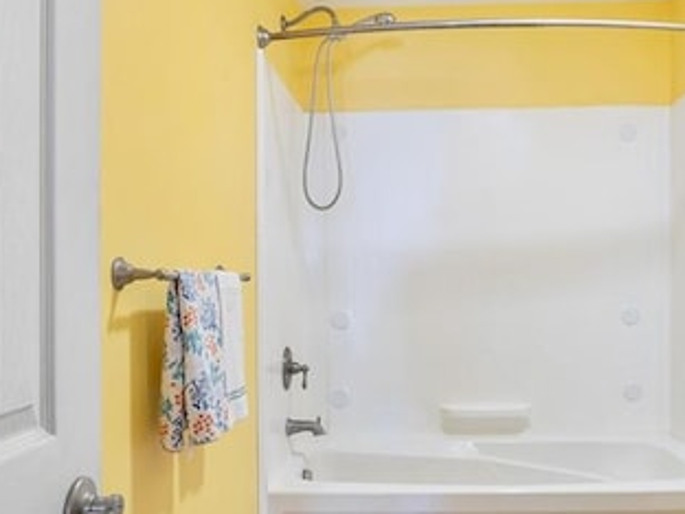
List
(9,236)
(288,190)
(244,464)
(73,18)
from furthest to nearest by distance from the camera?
(288,190) → (244,464) → (73,18) → (9,236)

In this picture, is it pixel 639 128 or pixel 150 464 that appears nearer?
pixel 150 464

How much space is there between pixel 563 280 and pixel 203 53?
78.8 inches

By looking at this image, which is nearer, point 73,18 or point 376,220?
point 73,18

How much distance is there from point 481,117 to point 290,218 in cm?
111

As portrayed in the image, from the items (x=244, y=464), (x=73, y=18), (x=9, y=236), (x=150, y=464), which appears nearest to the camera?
(x=9, y=236)

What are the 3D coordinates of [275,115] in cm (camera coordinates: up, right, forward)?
(56, -26, 246)

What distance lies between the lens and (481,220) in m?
2.96

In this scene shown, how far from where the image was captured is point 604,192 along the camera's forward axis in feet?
9.41

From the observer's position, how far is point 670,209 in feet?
9.07

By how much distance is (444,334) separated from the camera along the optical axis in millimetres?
2930

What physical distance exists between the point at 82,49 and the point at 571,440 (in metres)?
2.63

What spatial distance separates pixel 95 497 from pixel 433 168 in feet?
8.14

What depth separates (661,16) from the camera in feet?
9.15

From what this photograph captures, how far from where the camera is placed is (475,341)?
291 centimetres

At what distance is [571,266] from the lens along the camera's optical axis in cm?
287

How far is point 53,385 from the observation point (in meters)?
0.69

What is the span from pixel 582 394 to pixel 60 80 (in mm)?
2713

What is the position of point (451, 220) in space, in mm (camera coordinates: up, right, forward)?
(178, 556, 2975)

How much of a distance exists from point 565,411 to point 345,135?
174 centimetres

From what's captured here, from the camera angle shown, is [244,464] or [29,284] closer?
[29,284]

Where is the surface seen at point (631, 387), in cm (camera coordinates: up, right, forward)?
(-64, 141, 277)

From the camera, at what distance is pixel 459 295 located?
2.94 metres
